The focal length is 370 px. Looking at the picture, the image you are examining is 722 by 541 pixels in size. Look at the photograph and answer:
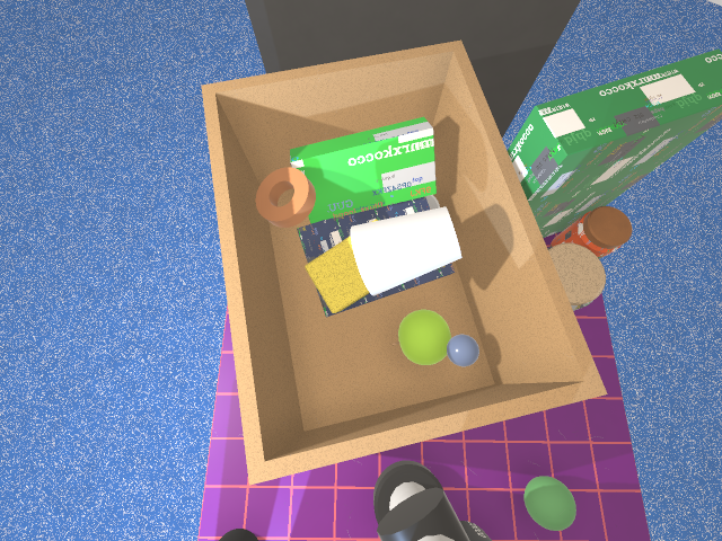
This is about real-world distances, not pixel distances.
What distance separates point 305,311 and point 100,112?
5.897ft

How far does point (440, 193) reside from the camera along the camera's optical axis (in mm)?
570

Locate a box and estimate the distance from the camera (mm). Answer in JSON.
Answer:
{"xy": [612, 136], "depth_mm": 315}

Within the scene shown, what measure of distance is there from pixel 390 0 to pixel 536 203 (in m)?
0.492

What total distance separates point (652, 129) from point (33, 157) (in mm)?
2182

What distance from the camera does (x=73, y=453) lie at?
4.142 ft

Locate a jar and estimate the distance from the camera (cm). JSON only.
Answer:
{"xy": [598, 231], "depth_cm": 47.9}

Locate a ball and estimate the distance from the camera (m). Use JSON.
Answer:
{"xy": [463, 351], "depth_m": 0.443}

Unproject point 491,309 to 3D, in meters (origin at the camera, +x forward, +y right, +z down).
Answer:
(0.473, 0.168, 0.050)

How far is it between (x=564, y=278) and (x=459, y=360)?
0.171 meters

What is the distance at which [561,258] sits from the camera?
474mm

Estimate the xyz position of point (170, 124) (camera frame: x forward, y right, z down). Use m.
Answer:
(1.683, -0.871, -0.670)

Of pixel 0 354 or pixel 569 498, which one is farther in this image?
pixel 0 354

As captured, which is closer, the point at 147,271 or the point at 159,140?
the point at 147,271

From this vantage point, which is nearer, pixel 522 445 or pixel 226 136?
pixel 226 136

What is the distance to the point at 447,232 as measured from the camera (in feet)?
1.118

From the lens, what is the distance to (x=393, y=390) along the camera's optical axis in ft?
1.684

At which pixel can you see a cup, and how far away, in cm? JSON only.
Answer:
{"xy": [403, 248], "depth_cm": 34.5}

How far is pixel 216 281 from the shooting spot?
57.26 inches

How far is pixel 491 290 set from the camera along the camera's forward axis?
0.460 m

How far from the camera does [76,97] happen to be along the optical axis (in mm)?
1728
